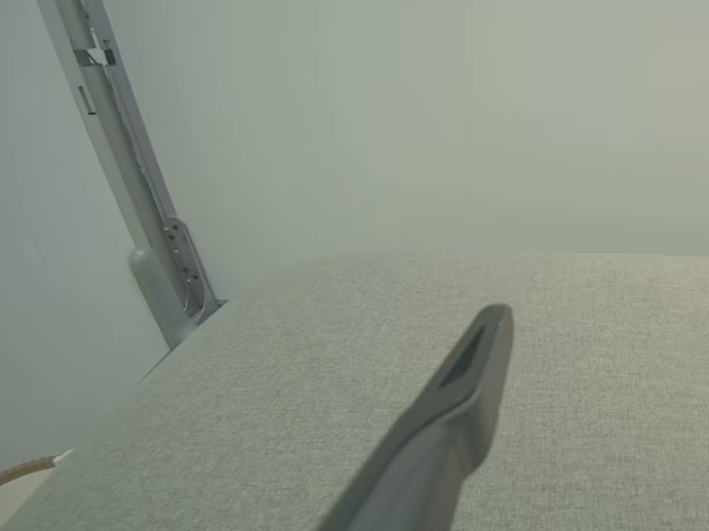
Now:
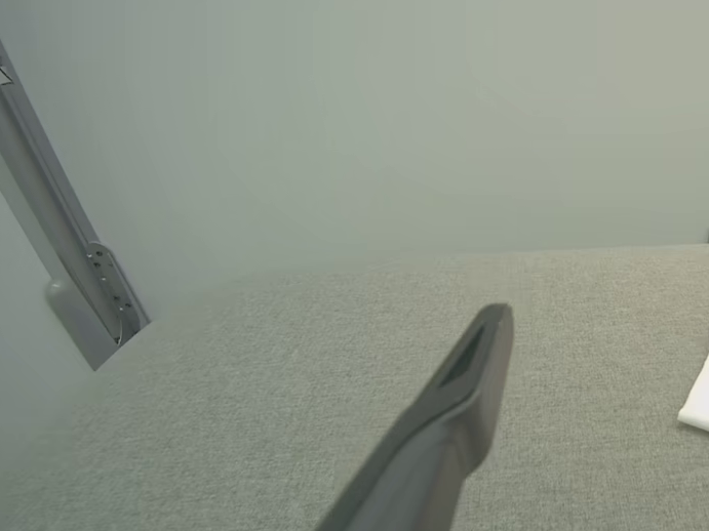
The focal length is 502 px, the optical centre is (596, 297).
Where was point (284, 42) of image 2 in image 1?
[366, 45]
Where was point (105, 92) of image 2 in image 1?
[198, 80]
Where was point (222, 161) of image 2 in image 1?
[297, 151]
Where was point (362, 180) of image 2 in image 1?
[424, 178]
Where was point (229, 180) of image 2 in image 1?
[301, 169]
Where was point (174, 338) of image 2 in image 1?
[271, 306]
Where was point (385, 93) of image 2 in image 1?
[453, 98]
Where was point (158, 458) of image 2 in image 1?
[269, 406]
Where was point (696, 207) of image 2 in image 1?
out of view
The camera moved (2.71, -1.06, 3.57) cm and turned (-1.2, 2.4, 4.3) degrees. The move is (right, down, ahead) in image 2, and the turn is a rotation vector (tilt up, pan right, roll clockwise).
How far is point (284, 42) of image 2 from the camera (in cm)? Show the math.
Match in image 1: (366, 45)
Lens distortion: too large to triangulate
Estimated depth ≈ 63.1 cm
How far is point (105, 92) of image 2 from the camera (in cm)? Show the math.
Match in image 1: (198, 80)
Lens distortion: too large to triangulate
Estimated depth ≈ 63.3 cm
